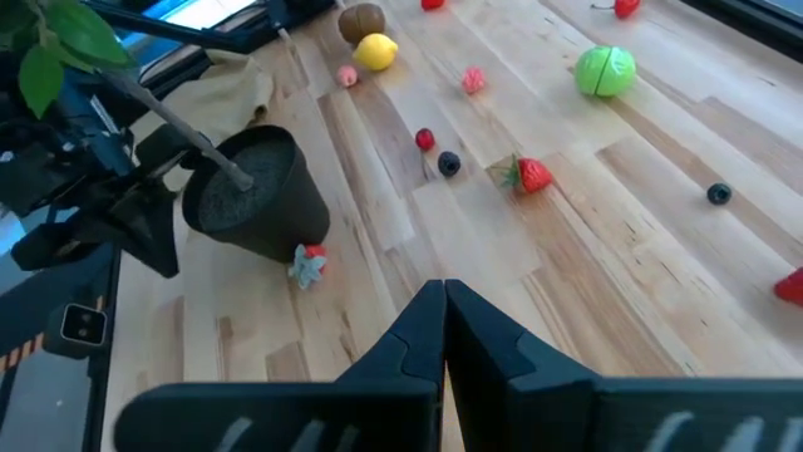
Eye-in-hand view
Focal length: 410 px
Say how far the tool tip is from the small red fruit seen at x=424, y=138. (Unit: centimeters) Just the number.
34.0
